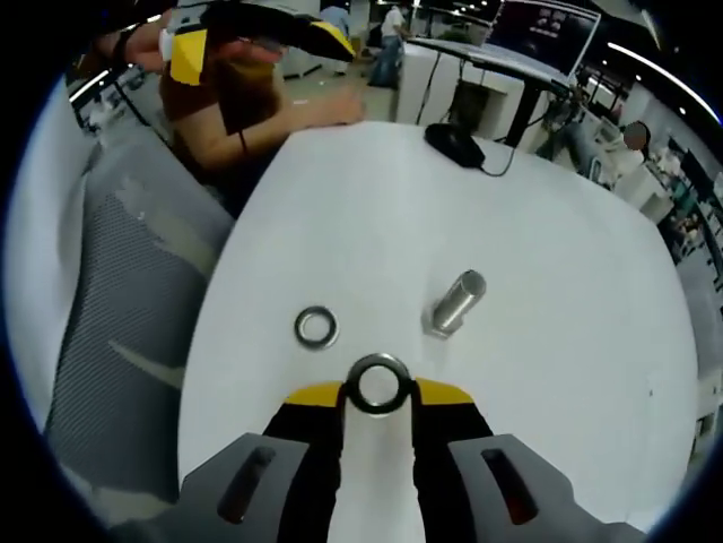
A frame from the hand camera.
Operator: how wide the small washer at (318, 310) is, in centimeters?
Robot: about 3 cm
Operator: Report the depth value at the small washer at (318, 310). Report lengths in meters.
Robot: about 0.19 m
